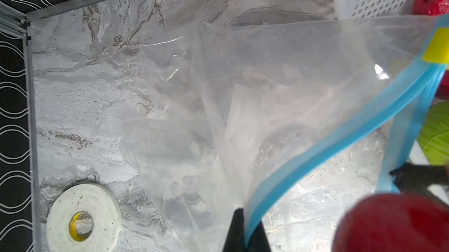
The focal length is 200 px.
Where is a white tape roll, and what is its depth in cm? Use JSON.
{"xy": [83, 227], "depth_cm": 32.5}
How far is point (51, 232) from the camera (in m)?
0.319
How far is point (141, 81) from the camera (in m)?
0.356
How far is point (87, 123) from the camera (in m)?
0.351
